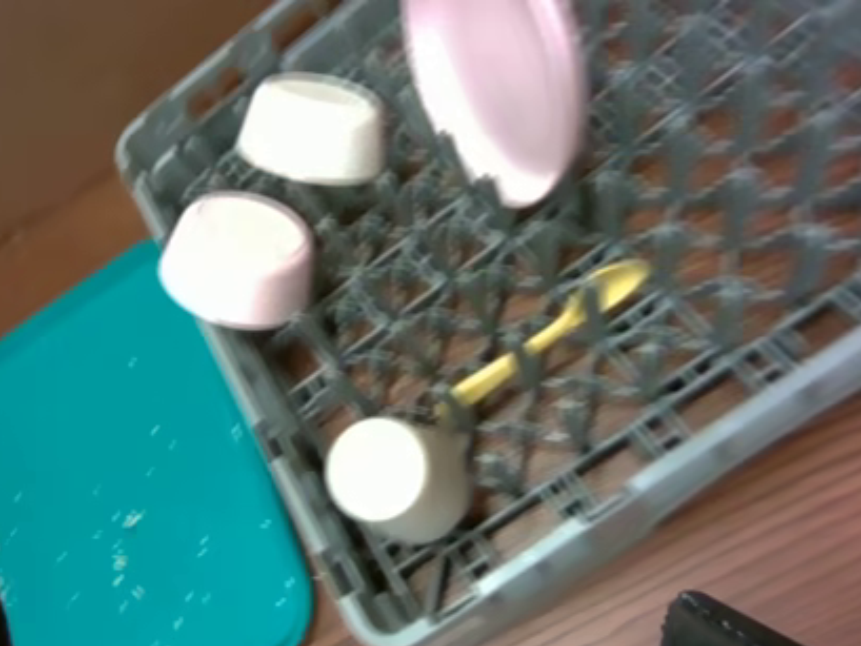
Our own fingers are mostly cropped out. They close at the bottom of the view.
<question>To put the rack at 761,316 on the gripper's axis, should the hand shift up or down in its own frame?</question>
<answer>Down</answer>
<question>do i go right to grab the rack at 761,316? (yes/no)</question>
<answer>Yes</answer>
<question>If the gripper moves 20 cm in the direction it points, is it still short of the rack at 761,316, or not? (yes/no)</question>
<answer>Yes</answer>
